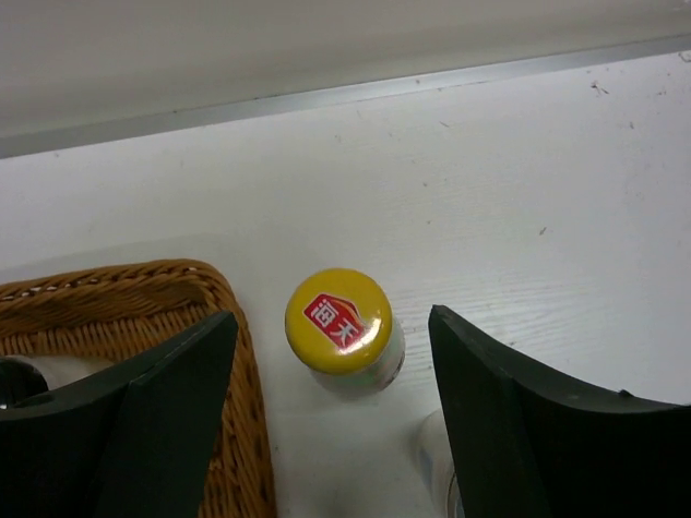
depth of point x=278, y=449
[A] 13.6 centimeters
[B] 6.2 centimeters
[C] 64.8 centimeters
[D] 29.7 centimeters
[D] 29.7 centimeters
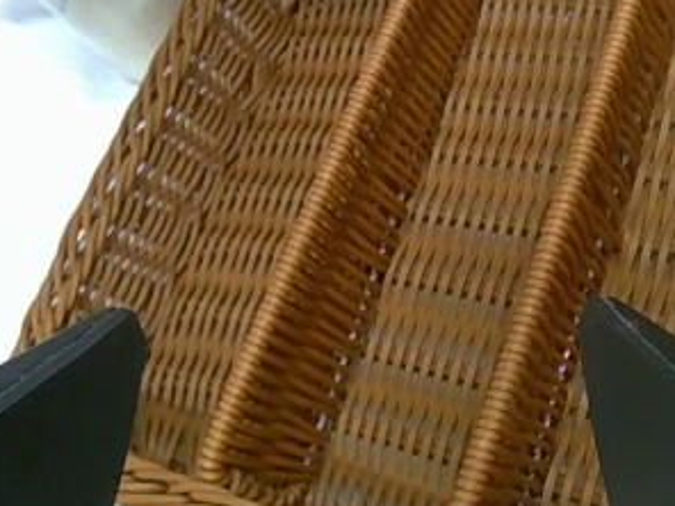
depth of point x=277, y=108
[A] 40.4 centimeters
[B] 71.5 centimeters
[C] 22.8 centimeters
[A] 40.4 centimeters
